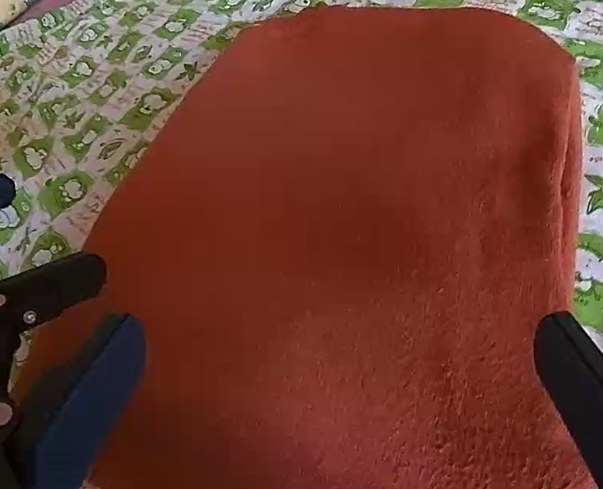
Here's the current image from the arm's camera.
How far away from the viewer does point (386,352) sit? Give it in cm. 15.7 cm.
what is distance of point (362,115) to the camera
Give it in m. 0.216 m.
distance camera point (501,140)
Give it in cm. 18.1 cm.
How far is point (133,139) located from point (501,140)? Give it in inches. 10.1 in.
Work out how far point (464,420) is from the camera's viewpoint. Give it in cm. 13.5 cm.
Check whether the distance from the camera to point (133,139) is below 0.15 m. No.
